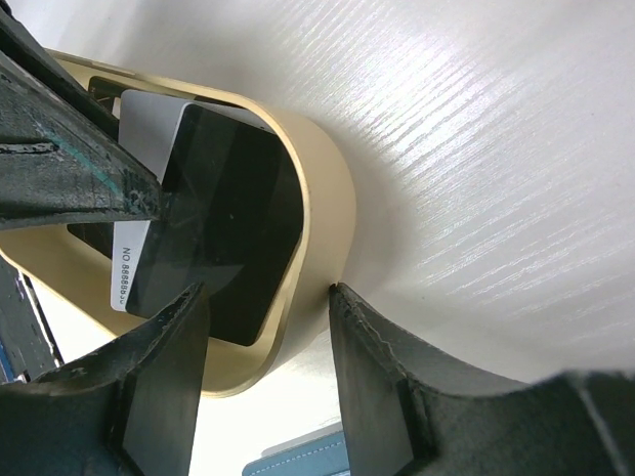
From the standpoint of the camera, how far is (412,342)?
0.313ft

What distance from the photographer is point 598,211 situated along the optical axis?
5.09 inches

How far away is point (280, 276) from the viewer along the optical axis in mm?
161

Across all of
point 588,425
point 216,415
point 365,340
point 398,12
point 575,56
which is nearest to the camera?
point 588,425

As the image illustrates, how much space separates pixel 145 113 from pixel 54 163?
39 millimetres

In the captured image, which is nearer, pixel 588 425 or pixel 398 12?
pixel 588 425

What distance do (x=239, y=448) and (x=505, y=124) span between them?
0.17m

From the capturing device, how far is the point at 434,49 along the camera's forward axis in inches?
5.70

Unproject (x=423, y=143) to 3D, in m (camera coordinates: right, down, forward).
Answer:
(0.034, -0.031, 0.149)

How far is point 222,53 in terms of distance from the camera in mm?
182

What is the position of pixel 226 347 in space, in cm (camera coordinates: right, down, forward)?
(-3.6, 4.3, 16.9)

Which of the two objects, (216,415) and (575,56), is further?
(216,415)

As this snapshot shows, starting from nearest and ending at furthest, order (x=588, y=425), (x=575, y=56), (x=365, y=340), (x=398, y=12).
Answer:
(x=588, y=425) → (x=365, y=340) → (x=575, y=56) → (x=398, y=12)

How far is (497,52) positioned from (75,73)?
18.7cm

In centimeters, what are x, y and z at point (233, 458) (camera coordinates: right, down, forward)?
(-3.9, 10.2, 20.0)

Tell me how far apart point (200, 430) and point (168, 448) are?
0.14 metres

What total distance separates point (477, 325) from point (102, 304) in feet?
0.50

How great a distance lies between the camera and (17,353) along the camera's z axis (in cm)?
28.3

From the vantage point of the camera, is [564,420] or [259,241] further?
[259,241]

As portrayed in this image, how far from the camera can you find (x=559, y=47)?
130 millimetres

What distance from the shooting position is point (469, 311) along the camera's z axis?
14.7cm

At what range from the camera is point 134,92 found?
0.496 ft

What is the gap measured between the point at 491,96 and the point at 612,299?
0.07 meters
